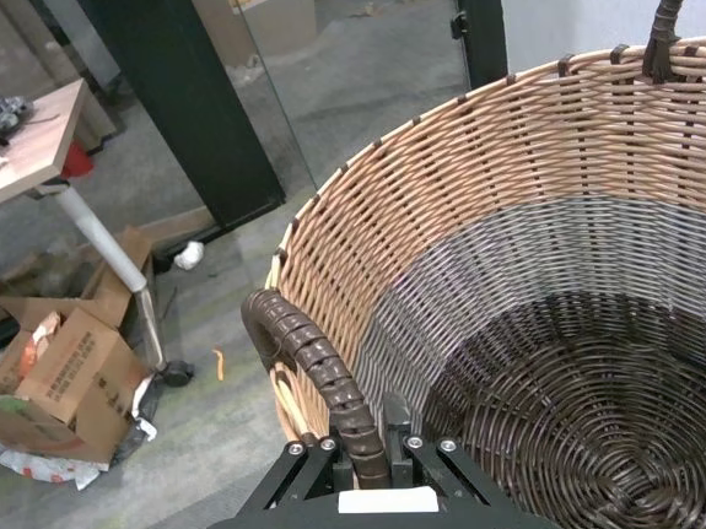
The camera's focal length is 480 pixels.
> Would you say point (x=68, y=282) is behind point (x=421, y=232), depth-wise, from the camera's view? (yes/no)
Yes.
> depth from camera for point (x=548, y=324)
0.45 m.
> what depth is point (x=614, y=37) at
1.45 m.
> Depth reading at point (x=165, y=482)?
1.22 m.
> Check which of point (x=155, y=341) and point (x=168, y=275) is farther from the camera.
Point (x=168, y=275).
> Could you tell me how far apart point (x=155, y=341) and point (x=421, y=232) really are?
1.27 m.
